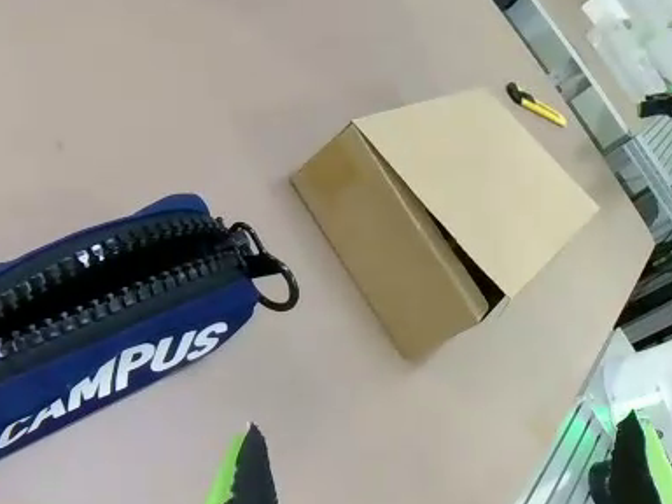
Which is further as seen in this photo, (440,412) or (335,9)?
(335,9)

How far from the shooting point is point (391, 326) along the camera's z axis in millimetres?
520

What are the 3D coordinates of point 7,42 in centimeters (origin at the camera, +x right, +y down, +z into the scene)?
(-24.9, -15.4, 41.4)

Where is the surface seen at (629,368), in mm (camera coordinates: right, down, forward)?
(463, 187, 920)

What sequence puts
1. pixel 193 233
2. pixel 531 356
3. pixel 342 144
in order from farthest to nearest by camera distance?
1. pixel 531 356
2. pixel 342 144
3. pixel 193 233

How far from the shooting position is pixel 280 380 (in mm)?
439

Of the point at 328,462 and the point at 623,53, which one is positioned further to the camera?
the point at 623,53

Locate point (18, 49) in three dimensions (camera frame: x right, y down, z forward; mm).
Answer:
(-241, -149, 418)

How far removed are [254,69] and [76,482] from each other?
15.53 inches

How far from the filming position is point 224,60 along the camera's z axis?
54.9 cm

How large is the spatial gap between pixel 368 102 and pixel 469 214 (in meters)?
0.221

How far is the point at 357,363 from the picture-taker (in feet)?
1.598

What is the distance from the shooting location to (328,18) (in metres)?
0.684

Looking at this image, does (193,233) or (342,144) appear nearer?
(193,233)

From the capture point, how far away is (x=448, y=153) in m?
0.527

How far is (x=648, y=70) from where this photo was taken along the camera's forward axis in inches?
79.64

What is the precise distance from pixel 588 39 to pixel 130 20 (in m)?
1.756

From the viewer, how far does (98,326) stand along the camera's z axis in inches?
10.57

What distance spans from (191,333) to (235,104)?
26.9 cm

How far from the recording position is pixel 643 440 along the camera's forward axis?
0.126 metres

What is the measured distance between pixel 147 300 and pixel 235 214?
0.654 ft

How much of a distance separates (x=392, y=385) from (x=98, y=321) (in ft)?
0.938

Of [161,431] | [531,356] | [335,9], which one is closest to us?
[161,431]
